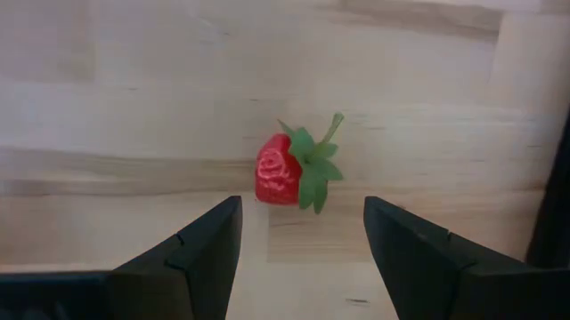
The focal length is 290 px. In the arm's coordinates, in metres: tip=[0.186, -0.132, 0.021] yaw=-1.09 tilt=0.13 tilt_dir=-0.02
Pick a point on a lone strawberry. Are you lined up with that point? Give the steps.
Lone strawberry: pixel (289, 171)
Going straight down, the gripper lands at: (303, 186)
Error right in the picture ≈ -0.006 m
Error up in the picture ≈ 0.008 m
Picture right, in the arm's axes = (cos(yaw), sin(yaw)) = (cos(-1.09), sin(-1.09)) = (0.462, -0.887)
Picture up, in the arm's axes = (-sin(yaw), cos(yaw)) = (0.887, 0.462)
Move = error right × picture right + error up × picture up = -0.006 × (0.462, -0.887) + 0.008 × (0.887, 0.462) = (0.004, 0.009) m
Target = tip + move = (0.186, -0.132) + (0.004, 0.009) = (0.190, -0.123) m
Length of the move = √(0.004² + 0.009²) = 0.010 m
Lined up (within 0.02 m)? 0.010 < 0.02, so yes
